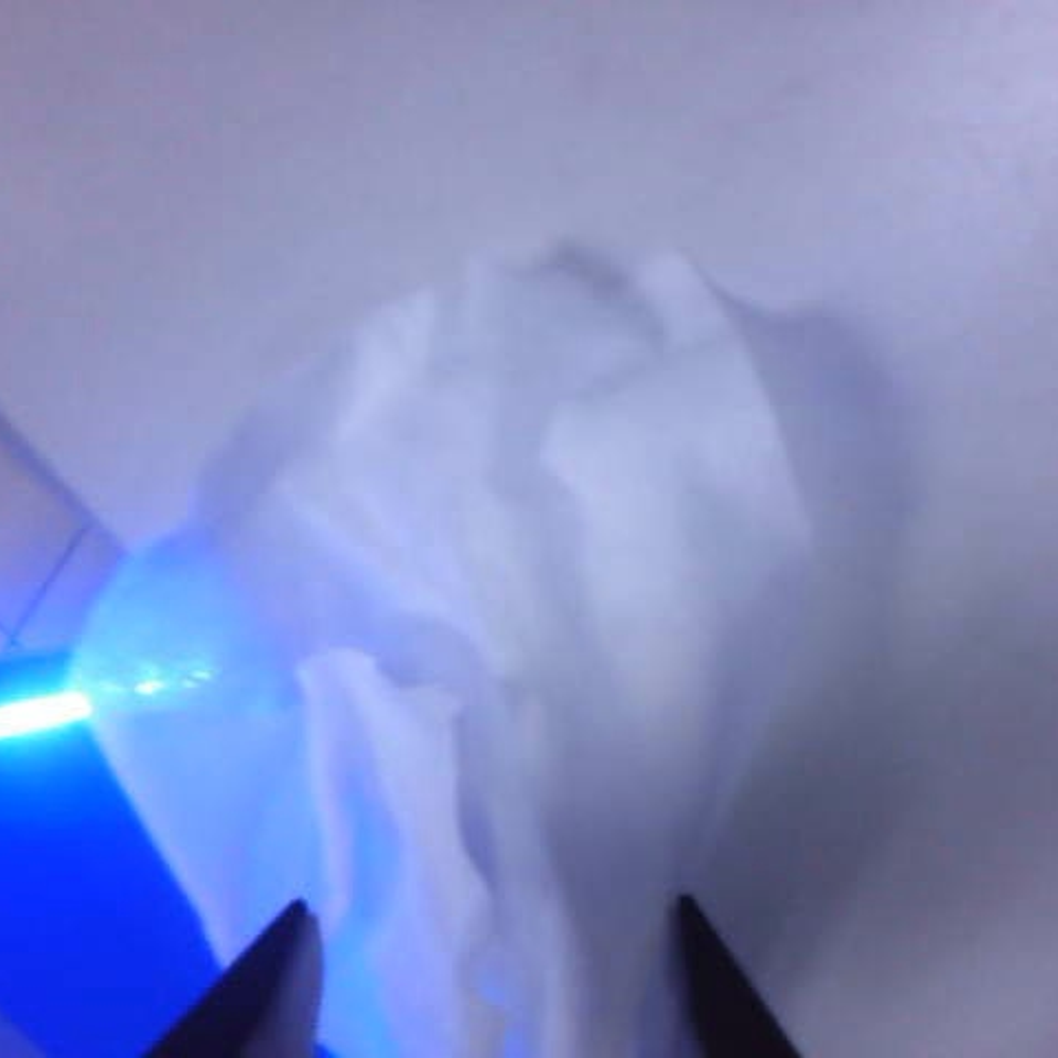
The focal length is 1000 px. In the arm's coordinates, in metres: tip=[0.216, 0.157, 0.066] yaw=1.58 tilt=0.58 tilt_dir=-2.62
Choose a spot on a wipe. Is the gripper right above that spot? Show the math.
Wipe: pixel (534, 512)
Spot straight below the gripper: (625, 781)
Gap right in the picture ≈ -0.006 m
Gap up in the picture ≈ 0.038 m
Picture right, in the arm's axes = (cos(yaw), sin(yaw)) = (cos(1.58), sin(1.58)) = (-0.009, 1.000)
Picture up, in the arm's axes = (-sin(yaw), cos(yaw)) = (-1.000, -0.009)
Move = gap right × picture right + gap up × picture up = -0.006 × (-0.009, 1.000) + 0.038 × (-1.000, -0.009) = (-0.038, -0.006) m
Goal = tip + move = (0.216, 0.157) + (-0.038, -0.006) = (0.178, 0.151) m
Length of the move = √((-0.038)² + (-0.006)²) = 0.038 m
Lined up (within 0.02 m)? 0.038 ≥ 0.02, so no
